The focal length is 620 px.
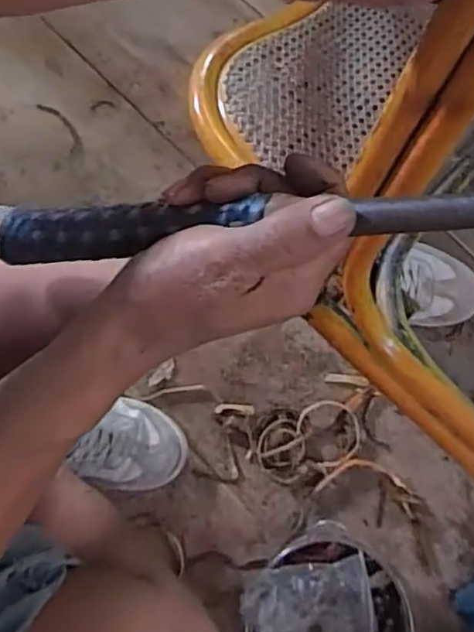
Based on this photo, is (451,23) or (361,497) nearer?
(451,23)

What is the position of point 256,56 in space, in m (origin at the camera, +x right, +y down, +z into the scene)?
(0.021, -0.294, 0.667)

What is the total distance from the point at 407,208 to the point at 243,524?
61.0 cm

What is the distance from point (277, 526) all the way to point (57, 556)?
0.347 metres

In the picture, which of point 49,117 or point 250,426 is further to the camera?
point 49,117

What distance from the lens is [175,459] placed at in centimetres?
75.3

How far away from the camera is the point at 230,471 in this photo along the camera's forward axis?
2.564ft

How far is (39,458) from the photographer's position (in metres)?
0.292

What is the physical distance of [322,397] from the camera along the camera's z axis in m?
0.762

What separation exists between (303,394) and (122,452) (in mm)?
216

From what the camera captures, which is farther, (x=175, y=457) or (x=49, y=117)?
(x=49, y=117)

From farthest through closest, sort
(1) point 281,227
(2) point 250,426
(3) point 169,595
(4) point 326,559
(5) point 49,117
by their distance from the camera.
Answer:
(5) point 49,117 > (2) point 250,426 > (4) point 326,559 > (3) point 169,595 > (1) point 281,227

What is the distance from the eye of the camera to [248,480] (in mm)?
780

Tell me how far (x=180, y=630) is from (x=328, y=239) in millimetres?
334

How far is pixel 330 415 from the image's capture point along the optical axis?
2.476 feet

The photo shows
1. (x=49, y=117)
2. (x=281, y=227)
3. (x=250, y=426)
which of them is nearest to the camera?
(x=281, y=227)

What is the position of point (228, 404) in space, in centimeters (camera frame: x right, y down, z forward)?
(-0.6, 10.3, 78.6)

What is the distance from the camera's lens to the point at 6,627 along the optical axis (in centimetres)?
42.8

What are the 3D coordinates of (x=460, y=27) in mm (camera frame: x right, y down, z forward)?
(102, -132, 256)

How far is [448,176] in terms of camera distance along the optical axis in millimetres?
612

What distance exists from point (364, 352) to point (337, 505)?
12.23 inches

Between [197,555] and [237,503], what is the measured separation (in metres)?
0.069

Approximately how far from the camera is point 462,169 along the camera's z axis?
2.051 feet
